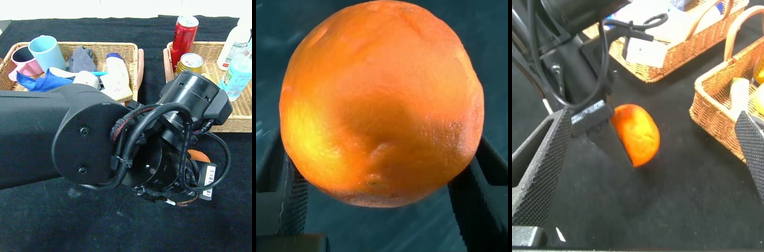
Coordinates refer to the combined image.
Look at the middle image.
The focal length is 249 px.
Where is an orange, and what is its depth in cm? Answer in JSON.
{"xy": [382, 100], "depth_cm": 5.6}
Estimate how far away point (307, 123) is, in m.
0.06
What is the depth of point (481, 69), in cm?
22.1
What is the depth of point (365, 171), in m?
0.06
